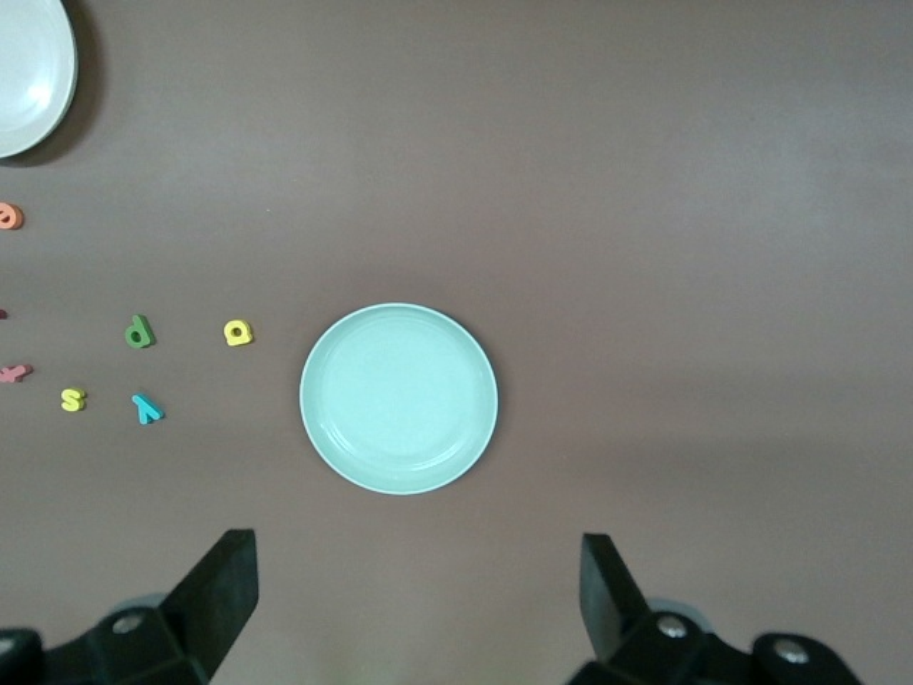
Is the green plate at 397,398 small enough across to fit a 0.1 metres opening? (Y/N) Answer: N
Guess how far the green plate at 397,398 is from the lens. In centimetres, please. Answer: The depth is 57.2 centimetres.
